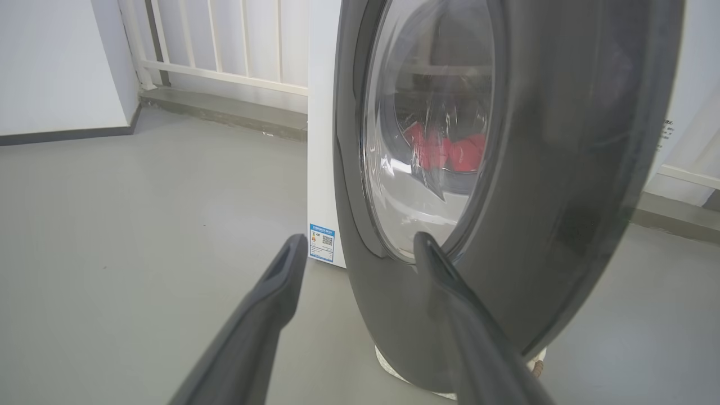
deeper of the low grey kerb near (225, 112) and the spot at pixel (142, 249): The low grey kerb near (225, 112)
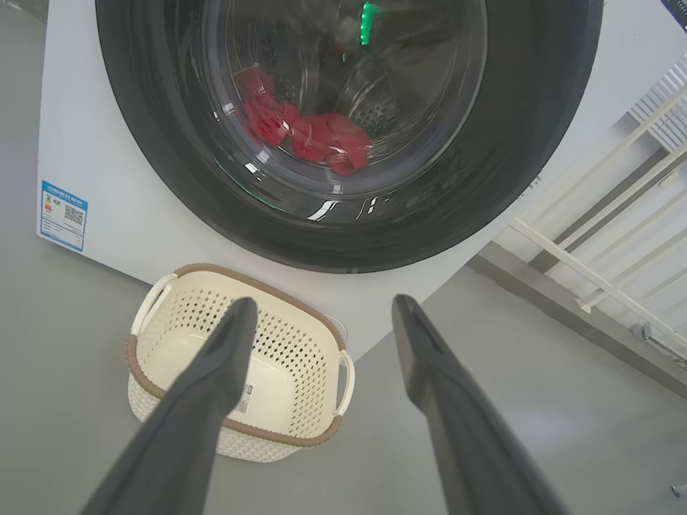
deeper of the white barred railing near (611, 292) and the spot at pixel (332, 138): The white barred railing near (611, 292)
